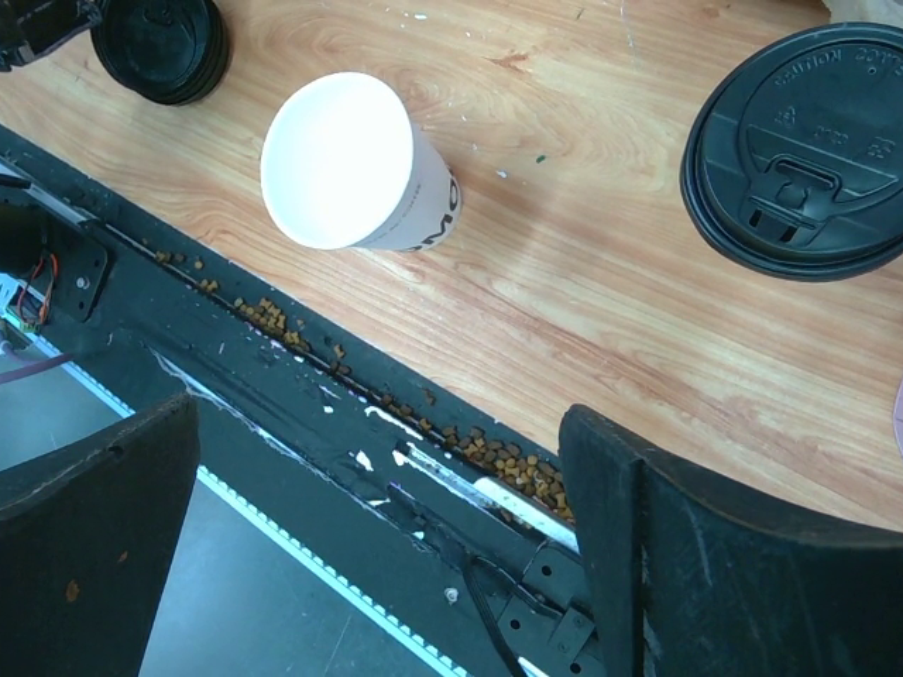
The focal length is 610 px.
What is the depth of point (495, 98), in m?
0.380
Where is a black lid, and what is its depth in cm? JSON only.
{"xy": [828, 155], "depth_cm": 20.9}
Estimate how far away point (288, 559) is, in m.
0.439
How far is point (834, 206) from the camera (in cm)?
20.7
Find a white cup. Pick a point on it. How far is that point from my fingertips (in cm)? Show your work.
Where the fingertips would meet: pixel (377, 408), depth ≈ 14.9 cm
White cup: pixel (360, 184), depth ≈ 29.6 cm
Ahead = object depth - fingertip depth = 29.6 - 14.9 = 14.7 cm
Right of the fingertips ≈ -1.4 cm
Down from the fingertips ≈ -9.2 cm
Distance = √(ahead² + right² + down²) = √(14.7² + (-1.4)² + (-9.2)²) = 17.4 cm
